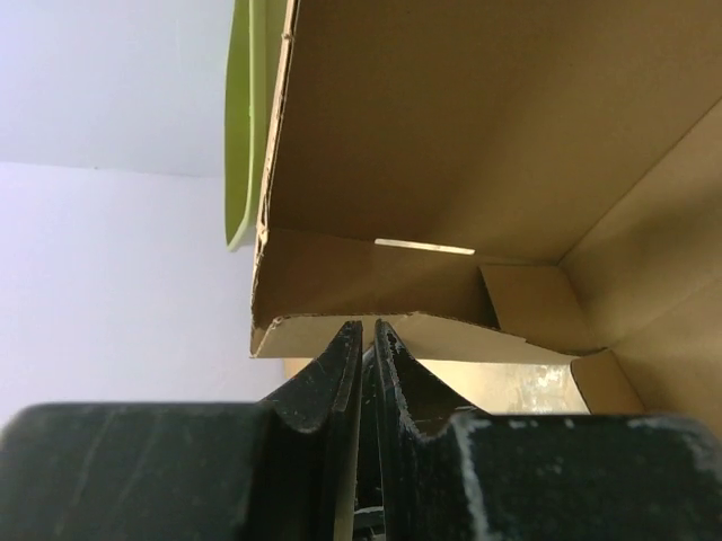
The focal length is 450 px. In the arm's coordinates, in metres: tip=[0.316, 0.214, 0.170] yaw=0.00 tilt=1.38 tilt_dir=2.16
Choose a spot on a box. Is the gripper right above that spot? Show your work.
Box: pixel (537, 140)
Where the gripper would land: (686, 325)
Error right in the image ≈ -0.006 m
Error up in the image ≈ 0.078 m
Image right, in the arm's axes = (cos(yaw), sin(yaw)) = (cos(0.00), sin(0.00)) = (1.000, 0.000)
Image up, in the arm's axes = (-sin(yaw), cos(yaw)) = (0.000, 1.000)
Move = error right × image right + error up × image up = -0.006 × (1.000, 0.000) + 0.078 × (0.000, 1.000) = (-0.006, 0.078) m
New position = tip + move = (0.316, 0.214) + (-0.006, 0.078) = (0.310, 0.292) m
Length of the move = √((-0.006)² + 0.078²) = 0.078 m
Lined up (within 0.02 m)? 0.078 ≥ 0.02, so no
